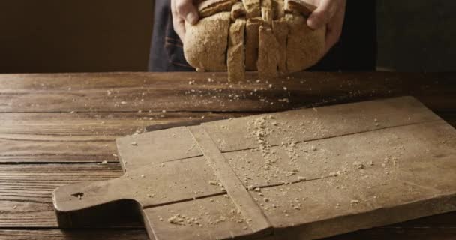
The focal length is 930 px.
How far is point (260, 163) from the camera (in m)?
1.252
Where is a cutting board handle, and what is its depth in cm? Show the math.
Position in the image: (88, 195)
Edge pixels: (52, 200), (127, 191)
Apparent size = √((127 - 52)² + (200 - 191)²) = 76 px
Physical size ≈ 9.7 cm
Distance from the camera = focal length × physical size / apparent size = 930 × 9.7 / 76 = 118.7 cm
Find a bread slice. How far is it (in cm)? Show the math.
Position in the image: (236, 51)
Edge pixels: (235, 80), (238, 19)
Apparent size = √((238 - 235)² + (80 - 19)²) = 61 px
Physical size ≈ 9.0 cm
Distance from the camera = focal length × physical size / apparent size = 930 × 9.0 / 61 = 137.2 cm
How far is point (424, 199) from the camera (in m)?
1.173
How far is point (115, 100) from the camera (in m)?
1.491
